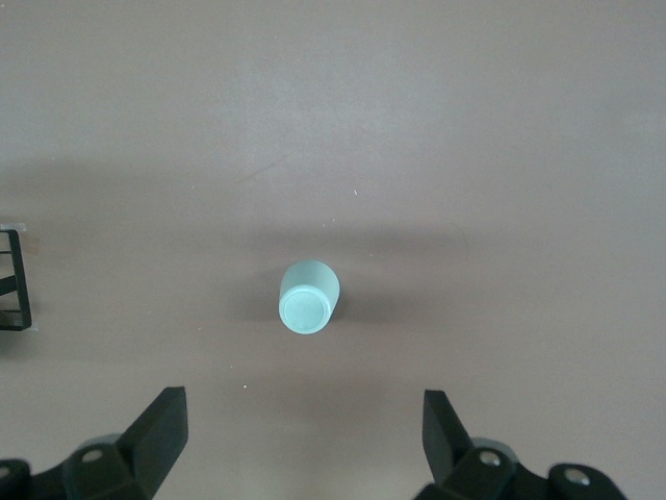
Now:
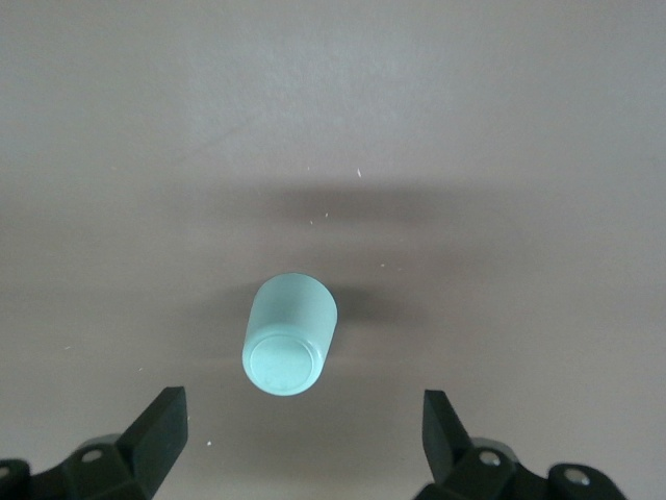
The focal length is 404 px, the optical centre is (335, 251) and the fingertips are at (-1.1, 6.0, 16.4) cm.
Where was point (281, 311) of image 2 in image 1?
[304, 278]
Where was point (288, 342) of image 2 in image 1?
[309, 296]
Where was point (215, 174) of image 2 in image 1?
[260, 192]
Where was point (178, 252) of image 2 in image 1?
[232, 244]
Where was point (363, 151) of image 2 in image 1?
[359, 177]
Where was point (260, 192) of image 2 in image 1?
[290, 204]
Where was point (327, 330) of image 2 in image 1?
[334, 293]
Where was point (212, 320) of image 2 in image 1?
[252, 292]
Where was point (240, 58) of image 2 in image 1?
[280, 118]
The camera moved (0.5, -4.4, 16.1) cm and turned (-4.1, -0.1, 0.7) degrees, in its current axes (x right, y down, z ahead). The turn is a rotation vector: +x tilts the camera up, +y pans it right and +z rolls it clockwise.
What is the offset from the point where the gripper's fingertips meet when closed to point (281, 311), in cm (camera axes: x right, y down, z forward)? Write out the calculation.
Match in image 1: (304, 278)
Lens distortion: small
Corrected for the turn = (304, 278) rotated by (4.1, 0.1, -0.7) degrees = (305, 249)
Shift in y = 249 - 311 = -62 px
Pixels from centre = 249 - 251 = -2 px
Depth = (focal length * move down - pixels from centre * move ahead) / shift = (404 * (-4.4) - (-2) * 16.1) / (-62) = (-1777.6 - (-32.2)) / (-62) = -1745.4 / (-62) = 28.2 cm
Right of the camera = (x - centre x) * depth / focal length = (281 - 335) * 28.2 / 404 = -3.8 cm
Down from the camera = (y - centre y) * depth / focal length = (311 - 251) * 28.2 / 404 = 4.2 cm
Offset = (right, down, depth) - fingertips = (-3.8, 4.2, 28.2) - (-1.1, 6.0, 16.4) = (-2.7, -1.8, 11.8) cm
Between the fingers? no
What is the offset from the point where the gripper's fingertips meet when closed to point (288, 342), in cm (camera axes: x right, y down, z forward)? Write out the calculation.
Match in image 1: (309, 296)
Lens distortion: small
Corrected for the turn = (309, 296) rotated by (4.1, 0.1, -0.7) degrees = (310, 267)
Shift in y = 267 - 342 = -75 px
Pixels from centre = 267 - 251 = 16 px
Depth = (focal length * move down - pixels from centre * move ahead) / shift = (404 * (-4.4) - 16 * 16.1) / (-75) = (-1777.6 - 257.6) / (-75) = -2035.2 / (-75) = 27.1 cm
Right of the camera = (x - centre x) * depth / focal length = (288 - 335) * 27.1 / 404 = -3.2 cm
Down from the camera = (y - centre y) * depth / focal length = (342 - 251) * 27.1 / 404 = 6.1 cm
Offset = (right, down, depth) - fingertips = (-3.2, 6.1, 27.1) - (-1.1, 6.0, 16.4) = (-2.1, 0.1, 10.7) cm
Between the fingers? no
